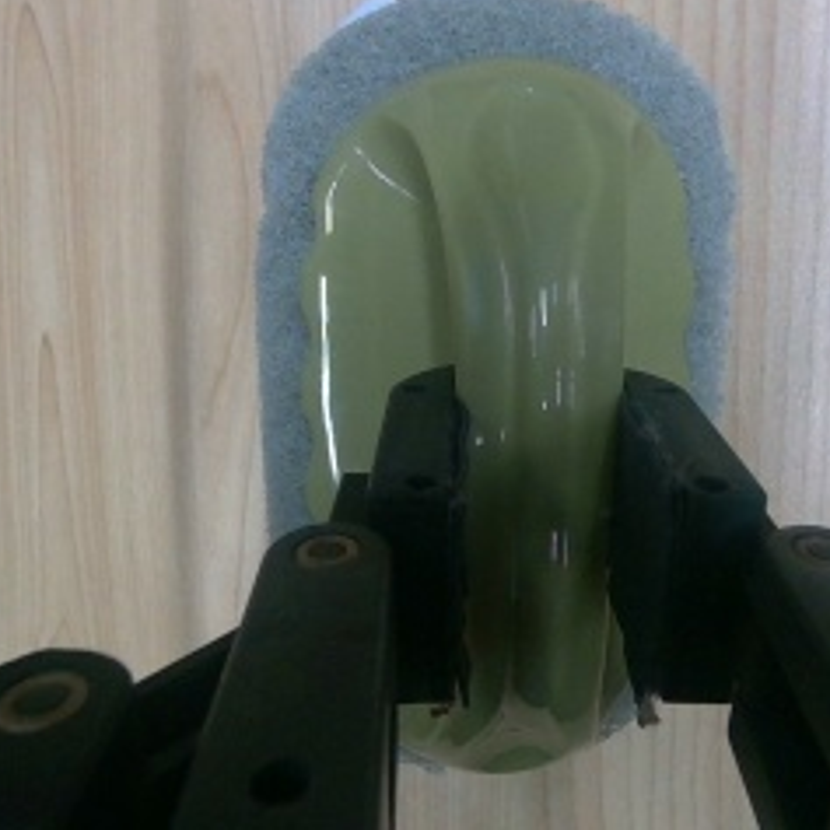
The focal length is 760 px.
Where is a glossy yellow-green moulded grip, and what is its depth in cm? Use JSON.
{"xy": [502, 260], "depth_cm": 9.5}
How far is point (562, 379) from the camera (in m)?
0.10
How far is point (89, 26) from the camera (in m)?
0.22
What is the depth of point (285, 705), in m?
0.05
